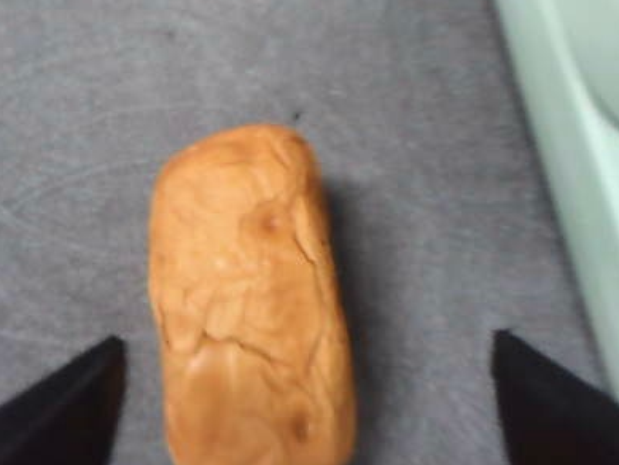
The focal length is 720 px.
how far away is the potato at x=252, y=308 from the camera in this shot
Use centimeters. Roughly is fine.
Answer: It's about 16 cm away.
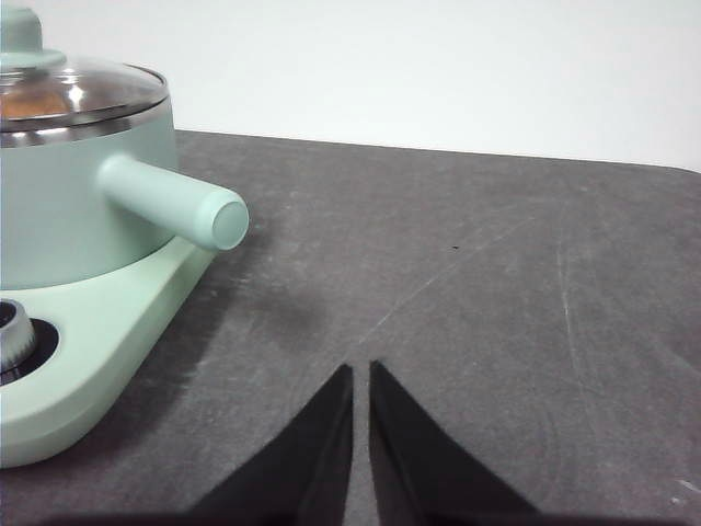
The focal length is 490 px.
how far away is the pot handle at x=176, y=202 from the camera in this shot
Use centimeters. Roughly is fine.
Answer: It's about 24 cm away.
